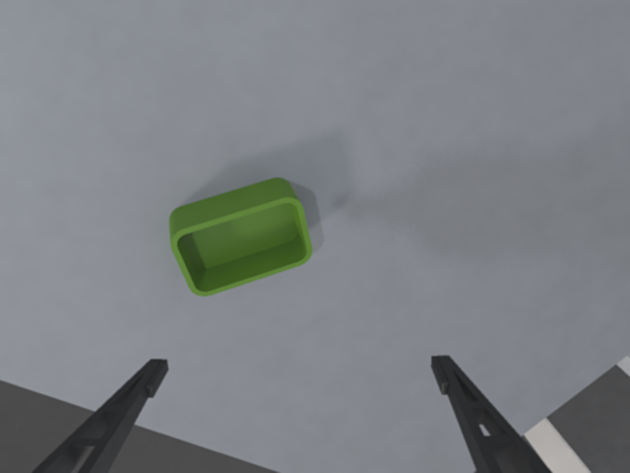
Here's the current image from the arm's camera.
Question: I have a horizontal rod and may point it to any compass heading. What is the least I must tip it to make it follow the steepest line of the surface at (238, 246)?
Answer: ~0 degrees

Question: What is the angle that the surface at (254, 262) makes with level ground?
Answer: ~90 degrees

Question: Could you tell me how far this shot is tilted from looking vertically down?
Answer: ~36 degrees

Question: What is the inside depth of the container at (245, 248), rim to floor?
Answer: ~32 millimetres

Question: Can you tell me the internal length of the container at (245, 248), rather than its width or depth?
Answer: ~97 millimetres

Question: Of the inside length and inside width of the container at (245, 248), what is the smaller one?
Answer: ~59 millimetres

